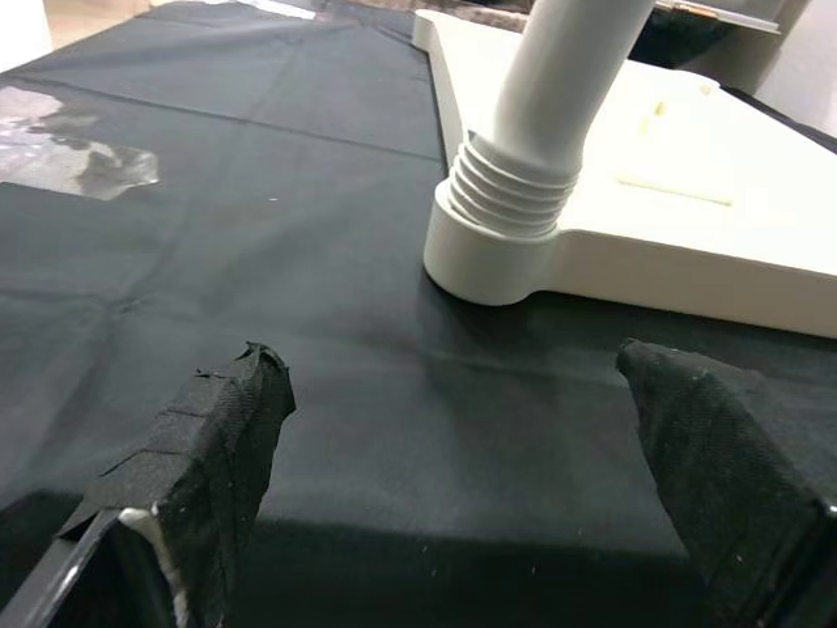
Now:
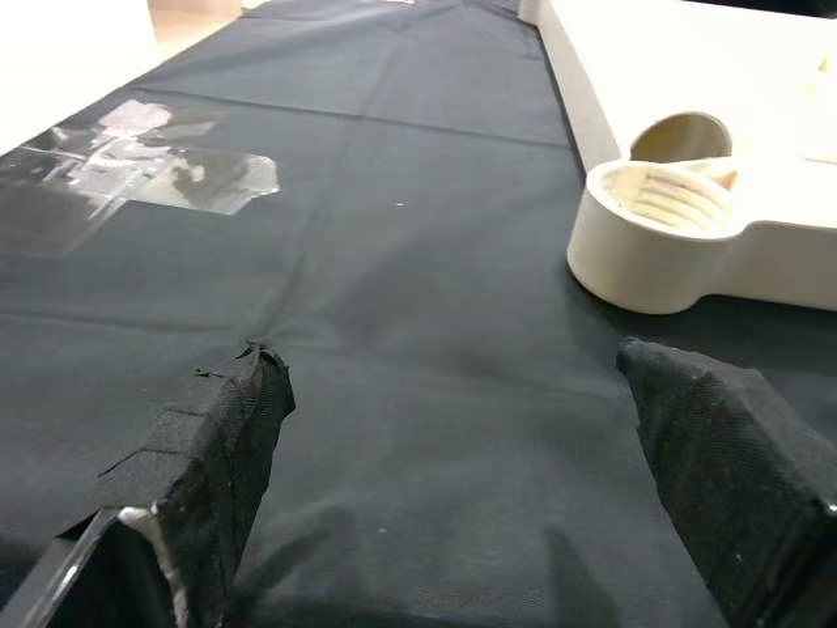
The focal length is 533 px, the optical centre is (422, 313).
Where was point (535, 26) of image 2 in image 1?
[425, 52]
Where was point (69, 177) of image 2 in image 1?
out of view
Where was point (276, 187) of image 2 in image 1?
[155, 178]
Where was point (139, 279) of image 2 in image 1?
[7, 253]
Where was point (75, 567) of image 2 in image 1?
on the gripper
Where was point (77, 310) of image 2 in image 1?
out of view
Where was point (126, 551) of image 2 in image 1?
on the gripper
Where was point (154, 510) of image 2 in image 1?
on the gripper
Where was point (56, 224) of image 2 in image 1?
out of view
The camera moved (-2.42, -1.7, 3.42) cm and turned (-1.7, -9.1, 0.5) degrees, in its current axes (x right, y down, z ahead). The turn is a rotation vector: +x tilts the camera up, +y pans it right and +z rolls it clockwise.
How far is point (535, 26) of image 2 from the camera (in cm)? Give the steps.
In image 1: (425, 52)
Lens distortion: small
Without the rotation = (425, 52) rotated by (1.7, 9.1, -0.5) degrees = (509, 28)
Parallax in x = 509 - 535 = -26 px
Pixels from centre = 509 - 422 = 87 px
Depth = (focal length * move right - pixels from centre * move ahead) / parallax = (533 * (-2.42) - 87 * 3.42) / (-26) = (-1289.86 - 297.54) / (-26) = -1587.4 / (-26) = 61.1 cm
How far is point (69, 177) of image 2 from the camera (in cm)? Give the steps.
In image 1: out of view, so can't triangulate
Depth by eye ≈ 25.7 cm
